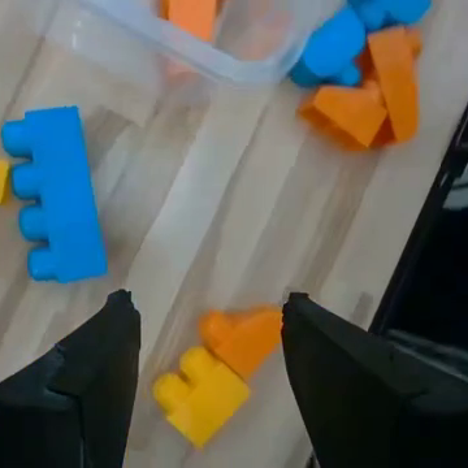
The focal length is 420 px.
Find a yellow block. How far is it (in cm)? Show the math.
Pixel: (200, 395)
Edges: (171, 423), (225, 365)
Size in pixels = √((225 - 171)² + (423 - 365)²) = 79 px
Actual size ≈ 6.3 cm
Depth = focal length · actual size / size in pixels = 420 · 6.3 / 79 = 33.5 cm
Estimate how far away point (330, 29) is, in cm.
34.3
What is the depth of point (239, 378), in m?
0.35
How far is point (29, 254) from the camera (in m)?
0.31
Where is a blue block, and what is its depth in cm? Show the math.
Pixel: (42, 137)
Edges: (38, 111), (69, 281)
Size in pixels = √((69 - 38)² + (281 - 111)²) = 173 px
Actual size ≈ 12.6 cm
Depth = focal length · actual size / size in pixels = 420 · 12.6 / 173 = 30.6 cm
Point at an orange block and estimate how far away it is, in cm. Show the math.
Pixel: (241, 336)
Edges: (217, 357), (264, 305)
Size in pixels = √((264 - 217)² + (357 - 305)²) = 70 px
Actual size ≈ 6.2 cm
Depth = focal length · actual size / size in pixels = 420 · 6.2 / 70 = 37.2 cm
